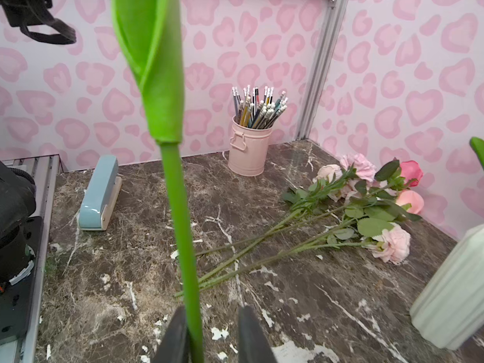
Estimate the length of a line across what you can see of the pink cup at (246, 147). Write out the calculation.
Physical span ≈ 11.0 cm
Opposite edges: (241, 175), (251, 128)
Apparent span = √((251 - 241)² + (175 - 128)²) = 48 px
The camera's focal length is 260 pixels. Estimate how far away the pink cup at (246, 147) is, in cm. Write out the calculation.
Depth = focal length · physical span / apparent span = 260 · 11.0 / 48 = 59.6 cm
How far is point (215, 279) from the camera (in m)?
0.385
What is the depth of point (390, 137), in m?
0.633
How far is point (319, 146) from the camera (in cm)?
83.3
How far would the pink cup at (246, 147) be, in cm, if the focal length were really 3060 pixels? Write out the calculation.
Depth = focal length · physical span / apparent span = 3060 · 11.0 / 48 = 701.2 cm
